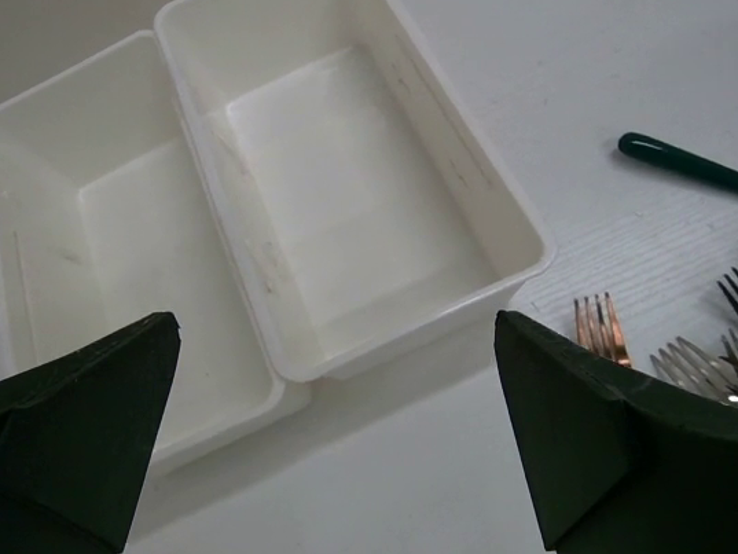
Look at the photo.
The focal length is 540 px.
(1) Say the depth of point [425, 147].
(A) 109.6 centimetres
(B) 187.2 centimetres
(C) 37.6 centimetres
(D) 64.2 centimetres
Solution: C
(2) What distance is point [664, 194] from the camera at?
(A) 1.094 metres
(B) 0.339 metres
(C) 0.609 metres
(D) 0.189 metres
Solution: B
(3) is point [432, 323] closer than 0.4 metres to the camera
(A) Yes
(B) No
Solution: A
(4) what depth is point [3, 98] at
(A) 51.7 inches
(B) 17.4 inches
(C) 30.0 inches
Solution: B
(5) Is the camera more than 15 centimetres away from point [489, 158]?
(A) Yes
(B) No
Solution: A
